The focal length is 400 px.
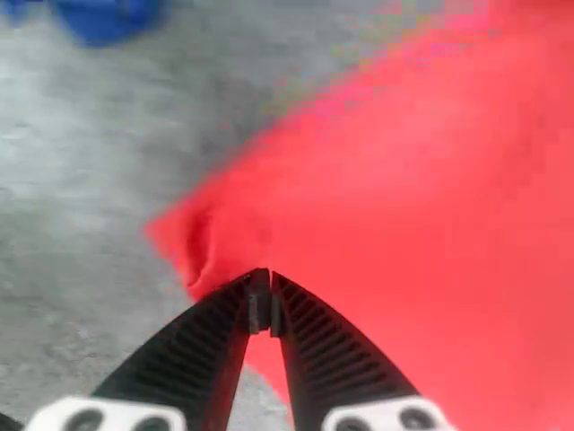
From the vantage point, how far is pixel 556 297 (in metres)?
0.15

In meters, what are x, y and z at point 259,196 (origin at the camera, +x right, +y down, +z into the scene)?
(-0.012, -0.007, 0.137)

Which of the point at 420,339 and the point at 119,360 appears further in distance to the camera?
the point at 119,360

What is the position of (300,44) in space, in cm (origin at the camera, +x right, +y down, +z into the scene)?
(0.1, -5.0, 11.8)

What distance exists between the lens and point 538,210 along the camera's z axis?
14.1 centimetres

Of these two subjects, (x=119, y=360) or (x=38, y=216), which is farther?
(x=119, y=360)

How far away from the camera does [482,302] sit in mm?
154

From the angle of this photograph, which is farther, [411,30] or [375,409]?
[411,30]

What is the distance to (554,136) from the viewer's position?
0.420 ft

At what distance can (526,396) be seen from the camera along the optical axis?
0.18m

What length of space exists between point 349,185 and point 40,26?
106 millimetres

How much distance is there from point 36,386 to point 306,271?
161mm

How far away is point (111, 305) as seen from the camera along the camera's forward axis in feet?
0.57

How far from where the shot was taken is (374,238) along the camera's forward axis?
0.14 metres

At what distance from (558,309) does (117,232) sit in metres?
0.17

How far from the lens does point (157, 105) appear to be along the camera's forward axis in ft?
0.43

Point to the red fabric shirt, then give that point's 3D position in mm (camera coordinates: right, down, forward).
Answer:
(404, 179), at (37, -12, 136)
